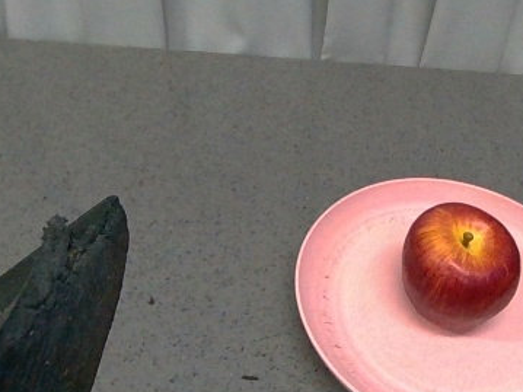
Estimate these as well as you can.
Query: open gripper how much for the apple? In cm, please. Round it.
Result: About 8 centimeters.
